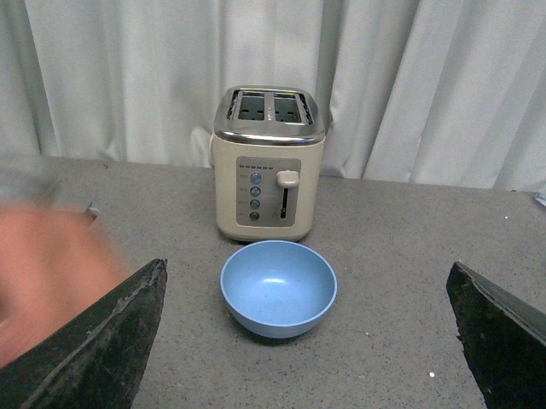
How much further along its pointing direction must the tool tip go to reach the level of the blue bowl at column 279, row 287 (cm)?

About 25.8 cm.

